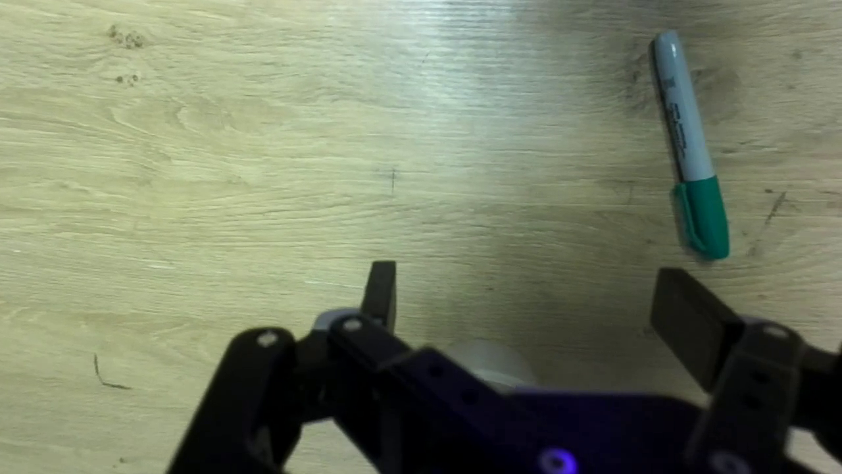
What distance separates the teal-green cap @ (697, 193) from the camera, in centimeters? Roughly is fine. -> 28 cm
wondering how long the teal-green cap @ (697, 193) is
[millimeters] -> 49 mm
